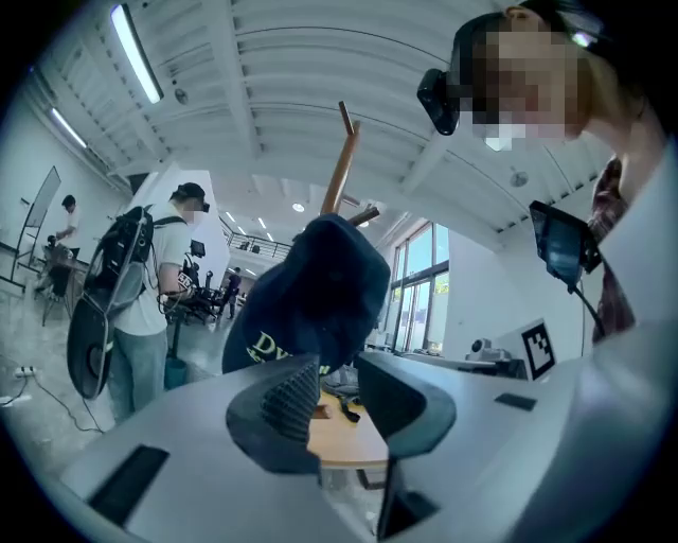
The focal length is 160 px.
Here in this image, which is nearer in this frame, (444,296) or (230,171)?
(230,171)

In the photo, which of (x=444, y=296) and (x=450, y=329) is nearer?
(x=450, y=329)

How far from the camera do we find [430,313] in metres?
3.962

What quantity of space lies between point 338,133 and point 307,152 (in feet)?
1.551

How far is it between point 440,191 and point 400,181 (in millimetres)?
540

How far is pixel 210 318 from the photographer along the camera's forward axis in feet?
11.921

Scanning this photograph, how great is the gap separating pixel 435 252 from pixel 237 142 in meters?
5.024

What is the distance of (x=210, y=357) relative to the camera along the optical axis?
5.868 feet

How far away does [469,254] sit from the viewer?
2.747 m

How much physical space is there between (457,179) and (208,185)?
4990 mm

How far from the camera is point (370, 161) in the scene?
1635mm

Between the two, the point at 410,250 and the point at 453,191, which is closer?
the point at 453,191

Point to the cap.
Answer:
(318, 285)

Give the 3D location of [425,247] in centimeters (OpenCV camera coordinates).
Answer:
(280.7, -82.7, 474.6)

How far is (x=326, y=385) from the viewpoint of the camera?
866mm

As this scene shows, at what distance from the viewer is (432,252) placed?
422.6 centimetres

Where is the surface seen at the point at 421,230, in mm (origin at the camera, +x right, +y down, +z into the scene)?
(2866, -1475, 5072)

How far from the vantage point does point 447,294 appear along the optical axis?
355.8 cm
